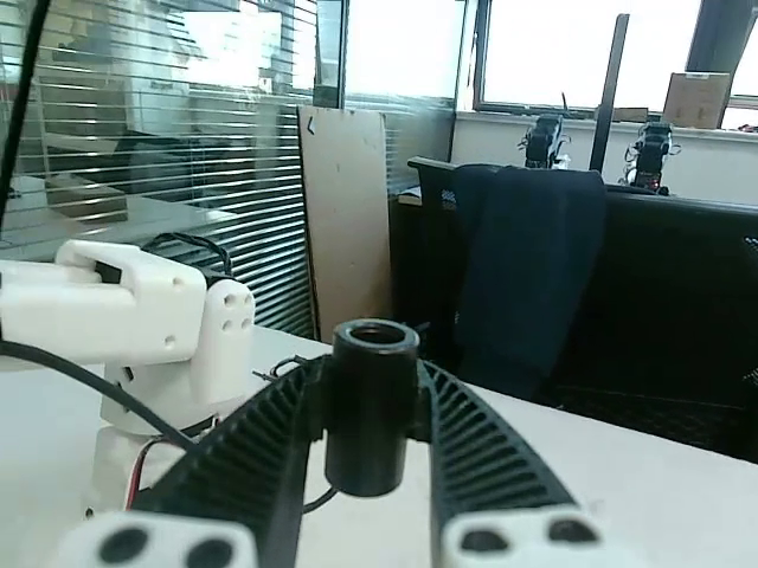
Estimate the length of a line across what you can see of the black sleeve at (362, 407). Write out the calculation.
Actual size ≈ 2.2 cm
Edges: (324, 407), (418, 409)
Size in pixels = √((418 - 324)² + (409 - 407)²) = 94 px
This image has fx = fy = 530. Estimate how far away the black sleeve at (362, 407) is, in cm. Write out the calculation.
Depth = focal length × actual size / size in pixels = 530 × 2.2 / 94 = 12.4 cm
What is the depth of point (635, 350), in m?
0.722
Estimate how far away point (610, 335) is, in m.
0.716
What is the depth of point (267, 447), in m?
0.098
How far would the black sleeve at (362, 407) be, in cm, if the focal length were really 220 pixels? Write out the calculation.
Depth = focal length × actual size / size in pixels = 220 × 2.2 / 94 = 5.1 cm
